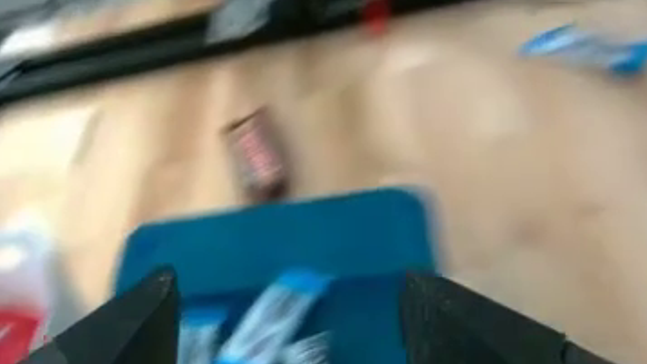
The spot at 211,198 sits 46 cm from the camera.
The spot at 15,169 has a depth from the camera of 54 cm.
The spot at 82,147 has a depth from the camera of 54 cm.
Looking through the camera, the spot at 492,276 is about 37 cm away.
